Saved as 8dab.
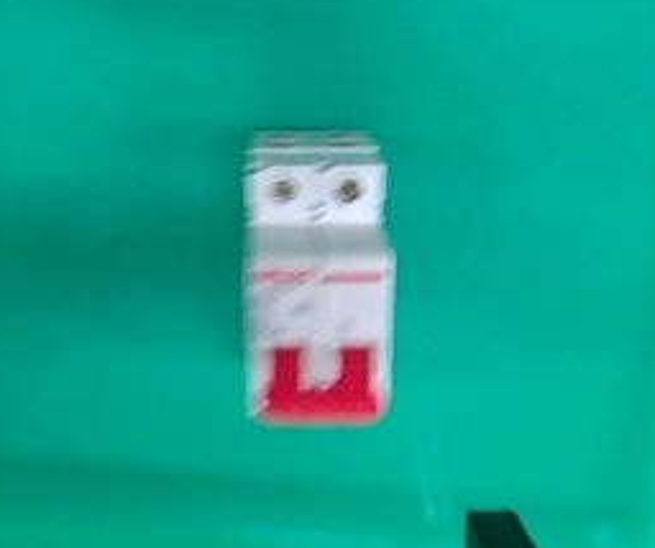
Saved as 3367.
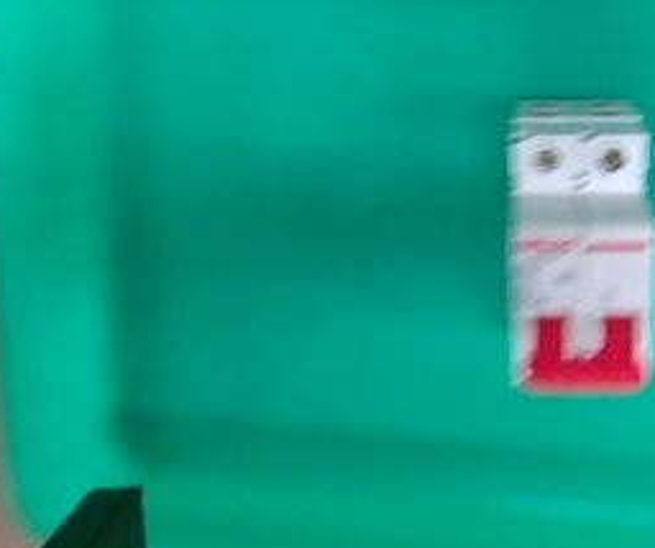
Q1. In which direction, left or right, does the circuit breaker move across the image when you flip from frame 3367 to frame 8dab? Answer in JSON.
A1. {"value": "left"}

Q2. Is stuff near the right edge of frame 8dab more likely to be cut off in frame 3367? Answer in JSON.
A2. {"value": "yes"}

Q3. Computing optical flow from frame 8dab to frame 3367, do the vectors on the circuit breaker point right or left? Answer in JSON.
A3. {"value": "right"}

